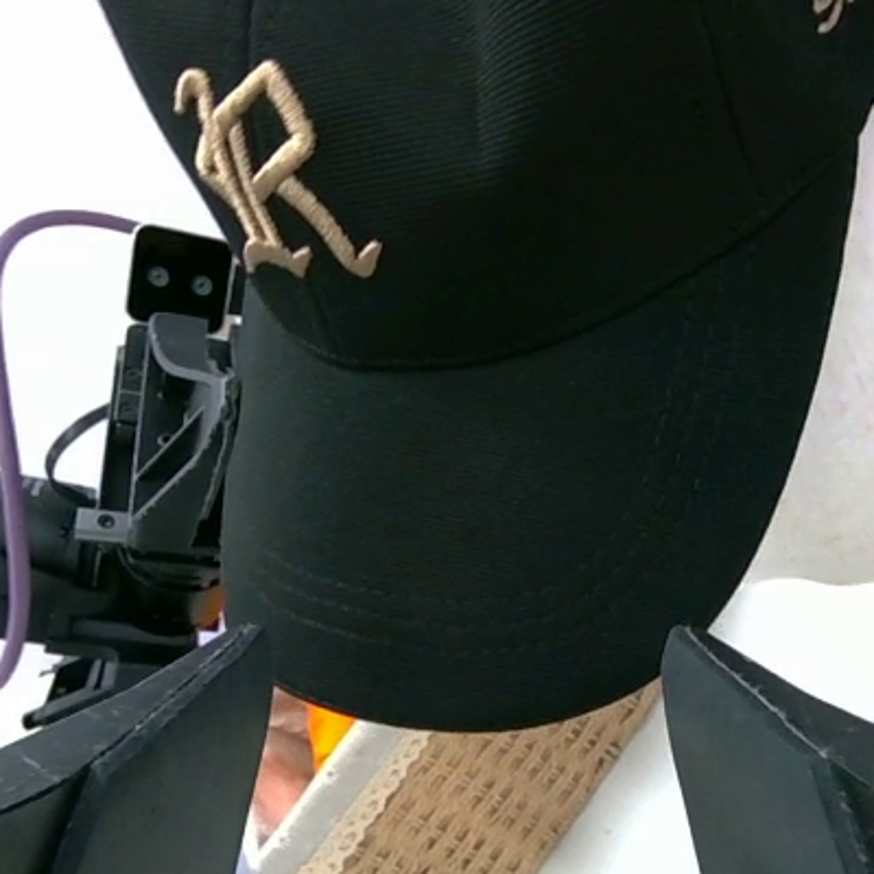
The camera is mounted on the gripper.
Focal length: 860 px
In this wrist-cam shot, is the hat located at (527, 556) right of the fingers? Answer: Yes.
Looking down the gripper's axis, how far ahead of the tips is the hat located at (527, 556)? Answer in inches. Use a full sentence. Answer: For the fingertips to be even with the hat located at (527, 556), the arm must advance 0.8 in.
